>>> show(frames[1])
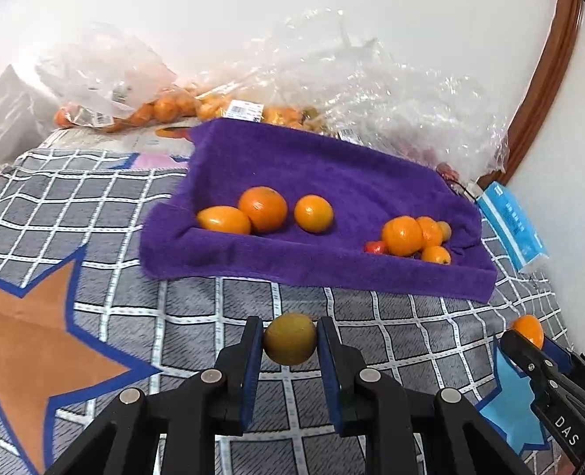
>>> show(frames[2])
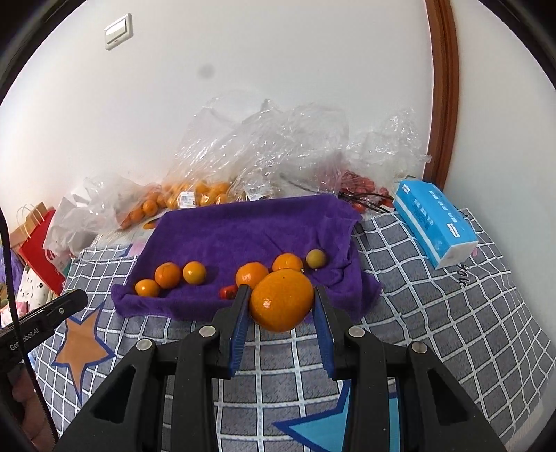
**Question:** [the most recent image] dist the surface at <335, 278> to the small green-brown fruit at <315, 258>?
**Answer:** 0.038 m

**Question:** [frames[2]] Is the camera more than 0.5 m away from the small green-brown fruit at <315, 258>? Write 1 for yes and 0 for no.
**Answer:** 0

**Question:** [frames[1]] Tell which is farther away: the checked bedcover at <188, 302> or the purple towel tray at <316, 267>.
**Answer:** the purple towel tray

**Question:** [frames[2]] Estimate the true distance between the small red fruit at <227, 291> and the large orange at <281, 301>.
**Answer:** 0.173 m

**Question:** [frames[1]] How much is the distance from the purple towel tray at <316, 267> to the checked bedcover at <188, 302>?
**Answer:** 0.095 m

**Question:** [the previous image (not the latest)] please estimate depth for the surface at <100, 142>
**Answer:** 0.278 m

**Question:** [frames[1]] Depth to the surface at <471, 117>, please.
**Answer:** 0.306 m

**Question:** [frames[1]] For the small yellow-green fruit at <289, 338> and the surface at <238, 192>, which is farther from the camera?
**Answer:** the surface at <238, 192>

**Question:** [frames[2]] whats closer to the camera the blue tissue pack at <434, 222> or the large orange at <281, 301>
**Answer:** the large orange

